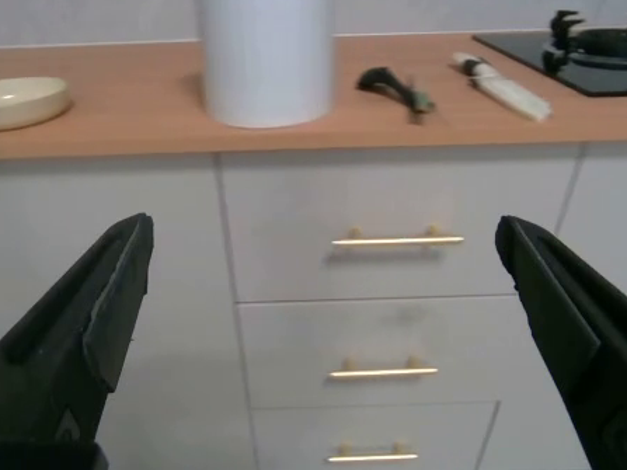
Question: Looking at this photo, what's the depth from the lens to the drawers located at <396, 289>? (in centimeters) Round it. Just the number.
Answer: 60

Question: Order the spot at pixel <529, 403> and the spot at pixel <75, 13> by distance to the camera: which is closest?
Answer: spot at pixel <529, 403>

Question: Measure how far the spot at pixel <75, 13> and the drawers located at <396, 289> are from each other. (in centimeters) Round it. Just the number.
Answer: 83

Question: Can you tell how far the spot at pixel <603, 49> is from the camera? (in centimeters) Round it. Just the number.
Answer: 71

